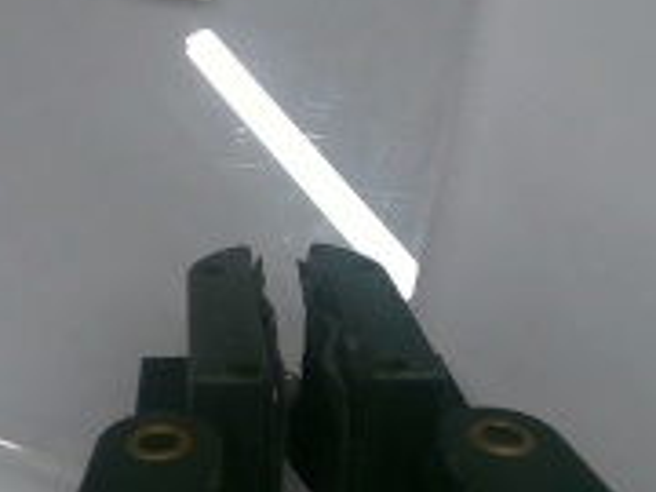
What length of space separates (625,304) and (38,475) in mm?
92

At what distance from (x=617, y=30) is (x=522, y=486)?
0.113 meters

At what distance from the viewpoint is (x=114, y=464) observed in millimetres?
64

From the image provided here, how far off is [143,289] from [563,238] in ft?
0.222

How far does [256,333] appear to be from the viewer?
0.272ft

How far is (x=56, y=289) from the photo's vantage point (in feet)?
0.395

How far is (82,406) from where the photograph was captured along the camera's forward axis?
0.370 feet

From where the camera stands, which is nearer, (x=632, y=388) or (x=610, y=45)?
(x=632, y=388)

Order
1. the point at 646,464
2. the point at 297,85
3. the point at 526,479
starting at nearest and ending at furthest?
the point at 526,479
the point at 646,464
the point at 297,85

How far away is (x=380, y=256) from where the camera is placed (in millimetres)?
129

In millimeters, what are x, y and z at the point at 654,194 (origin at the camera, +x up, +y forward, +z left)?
(8, 140, -53)

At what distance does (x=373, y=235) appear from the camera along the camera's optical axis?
0.131 meters

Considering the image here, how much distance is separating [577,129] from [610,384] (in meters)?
0.045

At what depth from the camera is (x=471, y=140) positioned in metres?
0.141

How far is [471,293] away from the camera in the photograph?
128mm

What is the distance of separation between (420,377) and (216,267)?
1.21 inches

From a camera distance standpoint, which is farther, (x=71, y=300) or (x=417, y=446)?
(x=71, y=300)

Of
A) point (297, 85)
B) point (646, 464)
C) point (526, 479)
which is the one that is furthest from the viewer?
point (297, 85)

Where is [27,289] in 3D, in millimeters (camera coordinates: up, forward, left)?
(-7, 120, 48)

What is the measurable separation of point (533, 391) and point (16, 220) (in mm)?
85

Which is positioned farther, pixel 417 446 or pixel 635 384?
pixel 635 384

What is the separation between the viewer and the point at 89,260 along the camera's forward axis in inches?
4.86

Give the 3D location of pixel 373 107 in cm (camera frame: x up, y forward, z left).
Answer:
(2.4, 14.2, -0.7)
